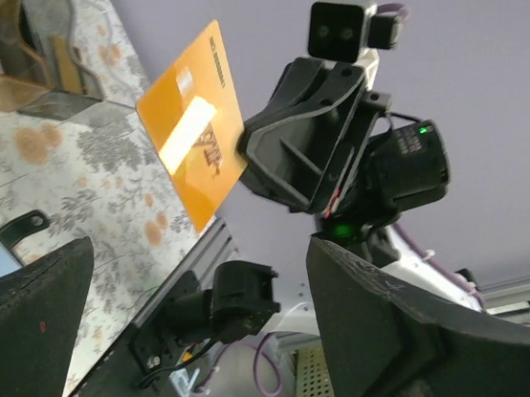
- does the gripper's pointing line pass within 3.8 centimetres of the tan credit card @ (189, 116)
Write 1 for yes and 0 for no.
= 1
